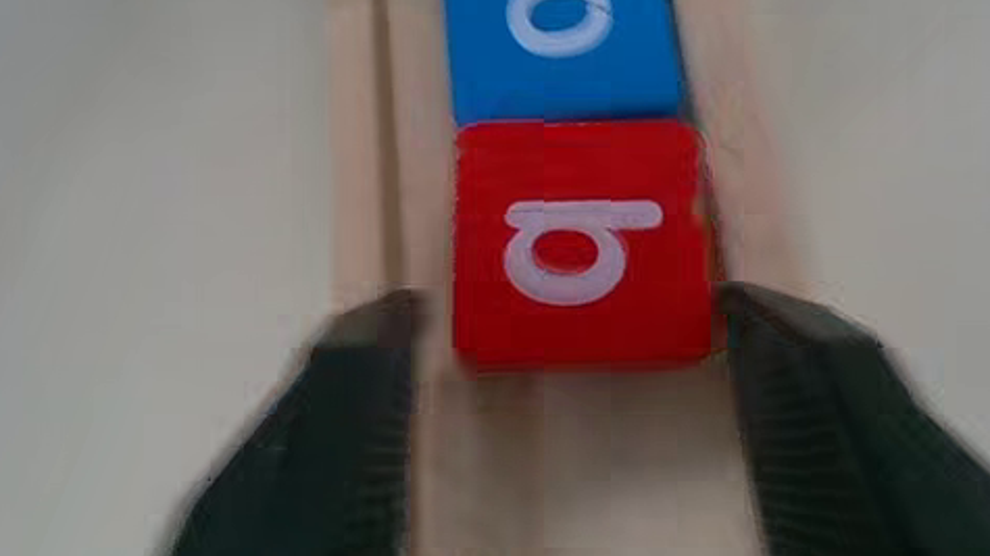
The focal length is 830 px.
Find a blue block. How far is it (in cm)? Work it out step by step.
Position in the image: (559, 19)
Opposite edges: (446, 34), (670, 13)
Apparent span = √((670 - 446)² + (34 - 13)²) = 225 px
Actual span ≈ 3.2 cm
Distance = focal length · actual span / apparent span = 830 · 3.2 / 225 = 11.8 cm
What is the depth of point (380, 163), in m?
0.12
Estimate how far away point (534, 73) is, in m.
0.11
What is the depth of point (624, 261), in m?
0.10
